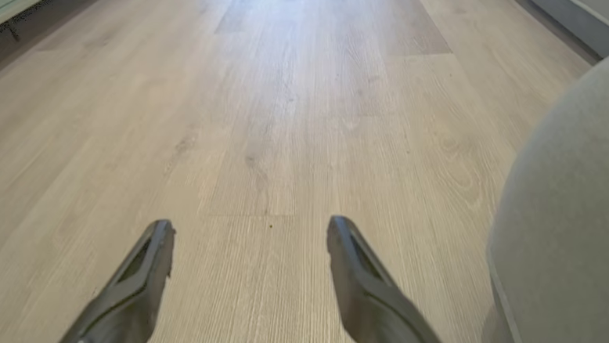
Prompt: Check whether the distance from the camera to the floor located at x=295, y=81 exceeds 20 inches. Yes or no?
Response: yes

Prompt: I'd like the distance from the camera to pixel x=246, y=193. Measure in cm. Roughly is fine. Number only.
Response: 73

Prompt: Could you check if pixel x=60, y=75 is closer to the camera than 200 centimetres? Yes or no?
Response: yes

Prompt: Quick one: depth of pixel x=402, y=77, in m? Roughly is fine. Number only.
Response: 1.05

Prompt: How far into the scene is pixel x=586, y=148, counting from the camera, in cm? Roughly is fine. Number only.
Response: 30

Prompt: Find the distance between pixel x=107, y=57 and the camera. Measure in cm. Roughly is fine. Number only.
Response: 135

